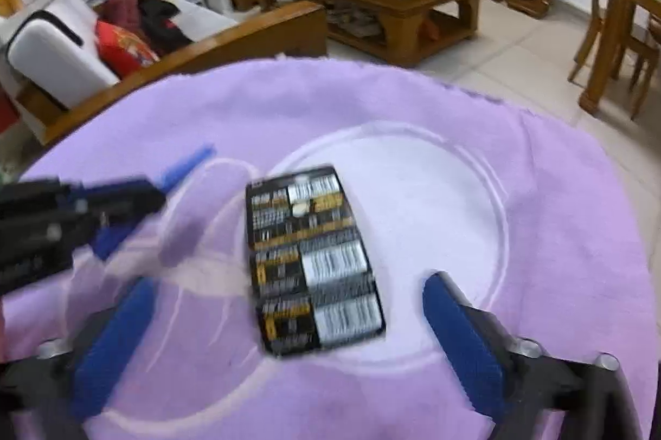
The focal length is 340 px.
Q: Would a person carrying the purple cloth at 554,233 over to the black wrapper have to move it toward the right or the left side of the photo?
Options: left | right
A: left
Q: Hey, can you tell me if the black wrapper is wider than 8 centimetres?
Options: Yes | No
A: No
